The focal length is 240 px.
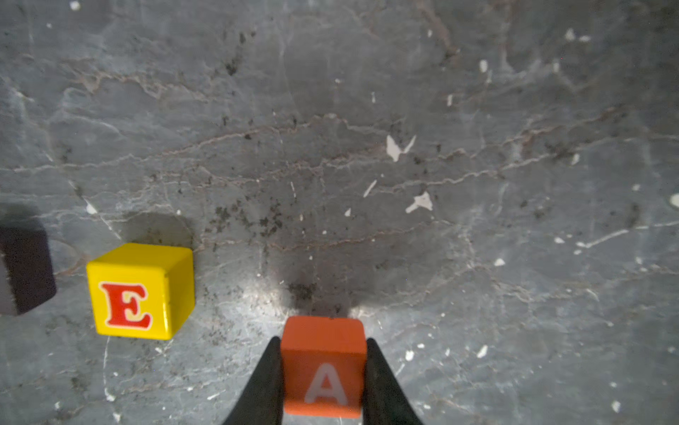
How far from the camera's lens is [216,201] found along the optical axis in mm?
99

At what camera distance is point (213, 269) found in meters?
0.107

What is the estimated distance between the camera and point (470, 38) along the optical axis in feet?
0.283

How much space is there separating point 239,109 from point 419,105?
0.069m

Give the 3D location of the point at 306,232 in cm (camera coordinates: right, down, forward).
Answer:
(-0.9, 0.8, 10.3)

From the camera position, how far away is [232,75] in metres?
0.088

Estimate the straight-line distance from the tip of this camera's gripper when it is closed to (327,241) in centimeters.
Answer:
4.0

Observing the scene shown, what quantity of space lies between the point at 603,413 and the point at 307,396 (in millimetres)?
168

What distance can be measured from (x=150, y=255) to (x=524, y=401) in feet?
0.639

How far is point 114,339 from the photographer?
0.115m

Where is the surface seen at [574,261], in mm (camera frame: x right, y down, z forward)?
(112, 21, 108)

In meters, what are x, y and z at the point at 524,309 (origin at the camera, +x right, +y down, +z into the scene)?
(0.094, 0.043, 0.113)

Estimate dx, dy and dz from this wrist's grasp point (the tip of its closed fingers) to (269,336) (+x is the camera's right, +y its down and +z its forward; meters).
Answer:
(-0.029, 0.005, 0.020)

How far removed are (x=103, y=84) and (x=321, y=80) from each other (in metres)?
0.081

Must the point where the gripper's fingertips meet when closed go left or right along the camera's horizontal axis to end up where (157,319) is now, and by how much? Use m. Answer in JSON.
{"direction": "left", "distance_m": 0.065}

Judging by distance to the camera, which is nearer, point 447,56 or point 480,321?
point 447,56

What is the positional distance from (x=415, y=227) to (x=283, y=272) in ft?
0.201

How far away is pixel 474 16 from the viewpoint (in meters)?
0.085

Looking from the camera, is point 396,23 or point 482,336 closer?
point 396,23

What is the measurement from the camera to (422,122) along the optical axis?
9.3 cm

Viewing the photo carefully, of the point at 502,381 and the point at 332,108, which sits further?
the point at 502,381

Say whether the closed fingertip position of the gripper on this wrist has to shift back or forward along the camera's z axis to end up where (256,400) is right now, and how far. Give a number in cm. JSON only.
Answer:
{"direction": "back", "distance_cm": 3.1}

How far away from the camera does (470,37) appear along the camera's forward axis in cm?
8.6

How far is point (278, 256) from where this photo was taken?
0.105m

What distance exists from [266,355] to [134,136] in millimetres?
92
